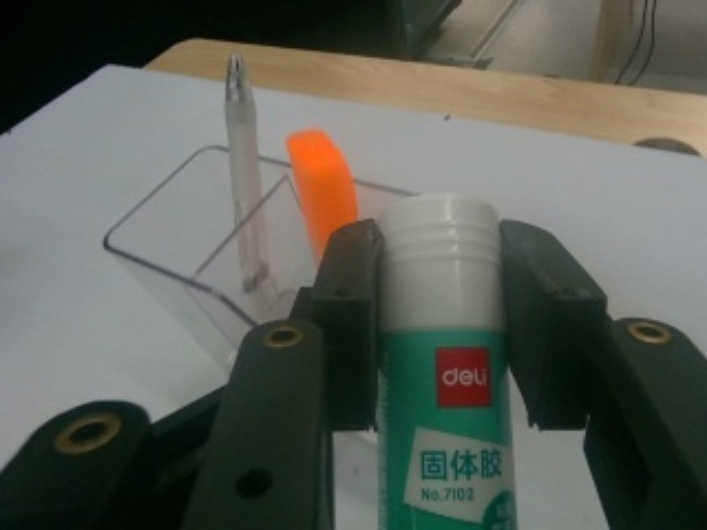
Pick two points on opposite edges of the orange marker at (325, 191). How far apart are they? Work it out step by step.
True size ≈ 1.9 cm
Edges: (298, 198), (352, 185)
Apparent size = √((352 - 298)² + (198 - 185)²) = 56 px
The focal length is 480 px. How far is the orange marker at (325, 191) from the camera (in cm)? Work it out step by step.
Depth = focal length · true size / apparent size = 480 · 1.9 / 56 = 16.3 cm
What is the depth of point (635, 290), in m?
0.245
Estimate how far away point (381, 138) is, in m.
0.361
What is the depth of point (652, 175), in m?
0.295
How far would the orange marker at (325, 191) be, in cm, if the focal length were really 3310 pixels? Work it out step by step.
Depth = focal length · true size / apparent size = 3310 · 1.9 / 56 = 112.3 cm
